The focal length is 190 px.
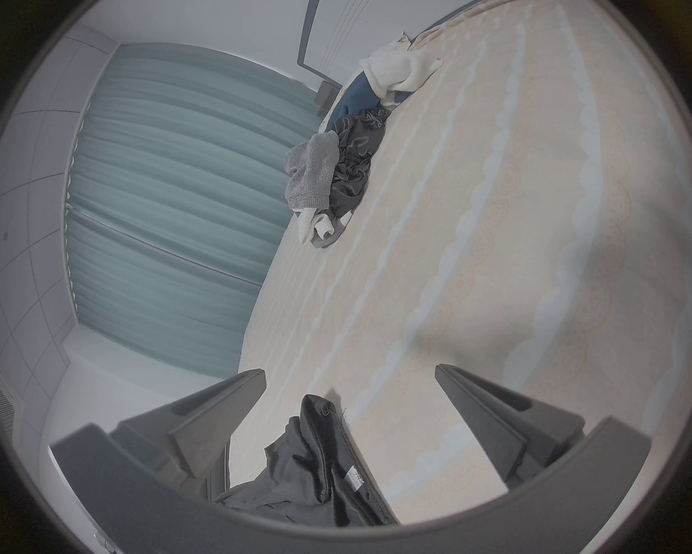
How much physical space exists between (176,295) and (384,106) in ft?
6.994

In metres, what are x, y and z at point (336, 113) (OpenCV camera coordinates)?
(-0.020, -0.367, 0.338)

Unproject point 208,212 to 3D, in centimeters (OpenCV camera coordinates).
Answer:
(-111.2, -52.3, 125.6)

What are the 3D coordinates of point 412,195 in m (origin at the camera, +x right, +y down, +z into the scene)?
(0.073, -0.089, 0.187)

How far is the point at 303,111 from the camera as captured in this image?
3.728 feet

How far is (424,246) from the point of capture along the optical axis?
153 mm

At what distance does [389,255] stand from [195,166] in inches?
66.38

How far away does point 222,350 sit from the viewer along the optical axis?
186.2cm

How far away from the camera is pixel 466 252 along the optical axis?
11.6cm

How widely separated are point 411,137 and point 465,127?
10.0cm

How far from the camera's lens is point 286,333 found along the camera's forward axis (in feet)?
1.319

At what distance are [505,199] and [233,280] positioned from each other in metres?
1.872

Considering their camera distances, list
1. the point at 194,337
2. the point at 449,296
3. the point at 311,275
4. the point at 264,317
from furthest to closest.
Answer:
the point at 194,337
the point at 264,317
the point at 311,275
the point at 449,296

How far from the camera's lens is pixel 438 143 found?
0.566ft

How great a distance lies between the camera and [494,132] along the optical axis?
110mm

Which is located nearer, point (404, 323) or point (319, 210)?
point (404, 323)

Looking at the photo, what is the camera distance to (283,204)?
1.423 meters

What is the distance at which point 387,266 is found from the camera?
187mm

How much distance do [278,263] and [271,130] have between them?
1091mm

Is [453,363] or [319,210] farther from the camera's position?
[319,210]

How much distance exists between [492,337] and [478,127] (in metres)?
0.188

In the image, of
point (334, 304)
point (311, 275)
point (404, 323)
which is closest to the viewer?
point (404, 323)

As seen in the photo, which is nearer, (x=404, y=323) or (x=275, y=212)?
(x=404, y=323)
